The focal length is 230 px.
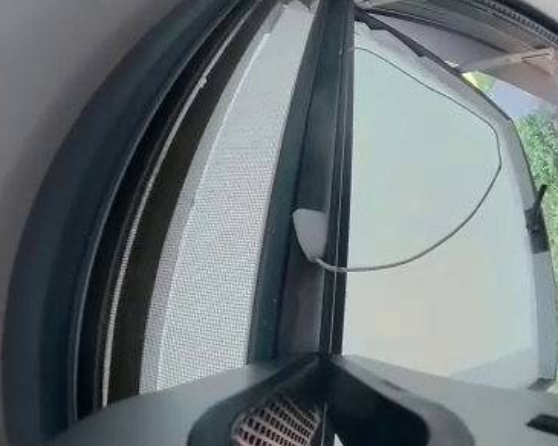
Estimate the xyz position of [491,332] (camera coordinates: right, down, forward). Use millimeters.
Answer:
(365, 194, 273)

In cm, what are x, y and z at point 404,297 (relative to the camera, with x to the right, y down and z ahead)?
(16.1, 9.8, 26.3)

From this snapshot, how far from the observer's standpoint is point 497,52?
365mm

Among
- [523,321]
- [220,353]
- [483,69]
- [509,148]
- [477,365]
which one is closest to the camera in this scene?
[220,353]

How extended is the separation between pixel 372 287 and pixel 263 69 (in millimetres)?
364

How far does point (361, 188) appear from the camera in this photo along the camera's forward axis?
0.301 m

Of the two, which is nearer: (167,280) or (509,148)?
(167,280)

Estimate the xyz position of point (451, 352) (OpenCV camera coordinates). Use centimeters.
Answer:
(24.6, 19.2, 24.8)

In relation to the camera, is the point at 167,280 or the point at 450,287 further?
the point at 450,287

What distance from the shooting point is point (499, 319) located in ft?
0.934

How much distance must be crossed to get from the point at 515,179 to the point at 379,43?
53.8 cm

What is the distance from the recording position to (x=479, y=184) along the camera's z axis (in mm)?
382

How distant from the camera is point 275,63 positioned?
1.147 ft

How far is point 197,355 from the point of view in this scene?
202 mm

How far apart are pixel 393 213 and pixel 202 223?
249 millimetres

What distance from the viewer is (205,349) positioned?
20.5 cm

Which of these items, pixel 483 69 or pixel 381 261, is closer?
pixel 381 261

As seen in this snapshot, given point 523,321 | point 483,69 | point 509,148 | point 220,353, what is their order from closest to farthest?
point 220,353 → point 523,321 → point 483,69 → point 509,148

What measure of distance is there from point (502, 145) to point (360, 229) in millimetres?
654

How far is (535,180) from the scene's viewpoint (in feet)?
1.311

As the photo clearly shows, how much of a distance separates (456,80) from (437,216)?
0.457 meters

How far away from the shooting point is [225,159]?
0.905 feet

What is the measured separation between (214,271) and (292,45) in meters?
0.415
